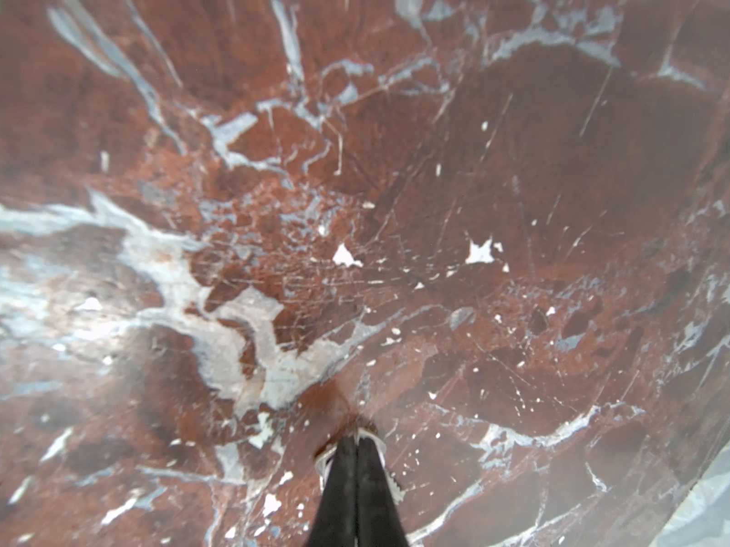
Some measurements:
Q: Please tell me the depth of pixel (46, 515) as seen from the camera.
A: 7.8 centimeters
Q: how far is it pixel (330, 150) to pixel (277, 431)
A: 8.2 centimeters
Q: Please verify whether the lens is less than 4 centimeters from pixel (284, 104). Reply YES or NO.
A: NO
